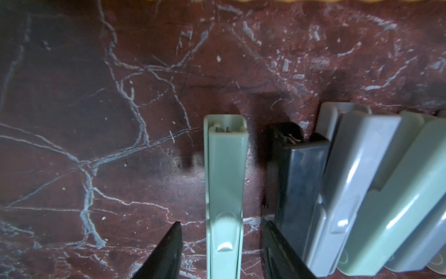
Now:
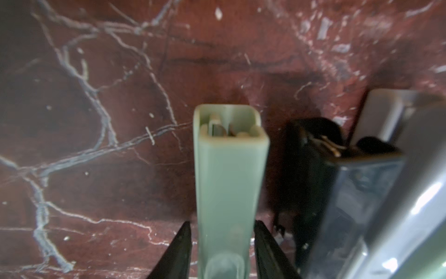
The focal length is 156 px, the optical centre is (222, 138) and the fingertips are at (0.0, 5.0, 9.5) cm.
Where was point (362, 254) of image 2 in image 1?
[322, 218]
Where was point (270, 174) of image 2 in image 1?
[258, 164]
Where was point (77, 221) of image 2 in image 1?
[113, 204]
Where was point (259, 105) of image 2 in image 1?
[247, 114]
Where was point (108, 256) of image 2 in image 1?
[134, 234]
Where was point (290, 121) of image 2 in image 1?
[269, 124]
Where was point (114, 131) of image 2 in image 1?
[148, 134]
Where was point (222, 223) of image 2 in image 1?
[223, 188]
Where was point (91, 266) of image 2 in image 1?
[119, 243]
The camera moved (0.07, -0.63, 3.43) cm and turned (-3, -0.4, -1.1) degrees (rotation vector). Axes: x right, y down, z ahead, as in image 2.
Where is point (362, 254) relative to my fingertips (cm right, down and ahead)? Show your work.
Match in image 1: (322, 218)
Lens distortion: small
Corrected for the turn = (322, 218) rotated by (3, 0.4, 1.1) degrees = (320, 210)
Shift in y = 210 - 254 = -44 px
Pixels from centre = 210 - 138 = 72 px
Depth = (focal length * move down - pixels from centre * move ahead) / shift = (156 * (-0.63) - 72 * 3.43) / (-44) = (-98.28 - 246.96) / (-44) = -345.24 / (-44) = 7.8 cm
Right of the camera ~ 7.0 cm
Down from the camera ~ 5.4 cm
From the fingertips = (right, down, depth) - fingertips = (7.0, 5.4, 7.8) - (0.0, 5.0, 9.5) = (7.0, 0.4, -1.7) cm
Would the fingertips close on that exact spot? no
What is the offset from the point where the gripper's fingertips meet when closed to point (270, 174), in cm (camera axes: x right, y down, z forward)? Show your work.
Match in image 1: (258, 164)
Lens distortion: small
Corrected for the turn = (258, 164) rotated by (3, 0.4, 1.1) degrees = (258, 156)
Shift in y = 156 - 174 = -18 px
Pixels from centre = 156 - 138 = 18 px
Depth = (focal length * move down - pixels from centre * move ahead) / shift = (156 * (-0.63) - 18 * 3.43) / (-18) = (-98.28 - 61.74) / (-18) = -160.02 / (-18) = 8.9 cm
Right of the camera ~ 2.7 cm
Down from the camera ~ 1.9 cm
From the fingertips = (right, down, depth) - fingertips = (2.7, 1.9, 8.9) - (0.0, 5.0, 9.5) = (2.7, -3.1, -0.6) cm
Would the fingertips close on that exact spot? no
